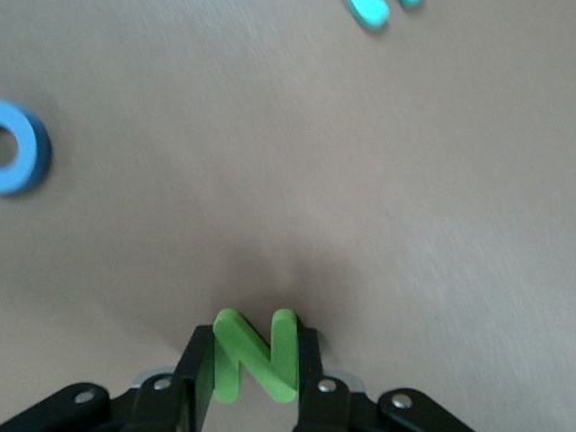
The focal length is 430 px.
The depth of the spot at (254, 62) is 150 millimetres.
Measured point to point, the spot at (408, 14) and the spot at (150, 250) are 125 millimetres apart.
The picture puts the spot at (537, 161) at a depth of 151 millimetres.
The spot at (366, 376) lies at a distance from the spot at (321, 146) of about 87 millimetres.
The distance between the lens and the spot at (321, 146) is 153 millimetres.
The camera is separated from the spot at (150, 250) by 160 millimetres.
